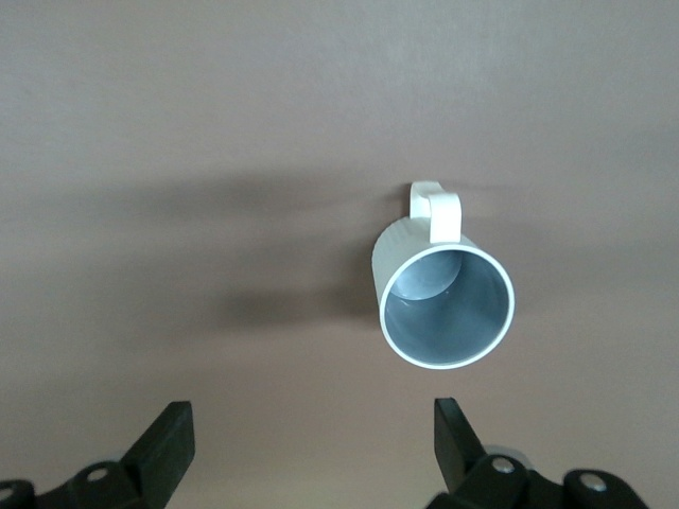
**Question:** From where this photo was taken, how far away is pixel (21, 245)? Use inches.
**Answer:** 12.6 inches

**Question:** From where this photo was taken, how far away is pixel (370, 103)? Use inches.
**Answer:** 11.4 inches

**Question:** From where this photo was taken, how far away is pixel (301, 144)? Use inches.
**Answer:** 11.7 inches

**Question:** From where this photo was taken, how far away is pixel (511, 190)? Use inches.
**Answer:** 12.2 inches

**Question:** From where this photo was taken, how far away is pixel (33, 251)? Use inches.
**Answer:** 12.7 inches

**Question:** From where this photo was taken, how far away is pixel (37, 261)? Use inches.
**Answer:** 12.8 inches

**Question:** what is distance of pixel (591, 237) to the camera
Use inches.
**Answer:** 12.6 inches

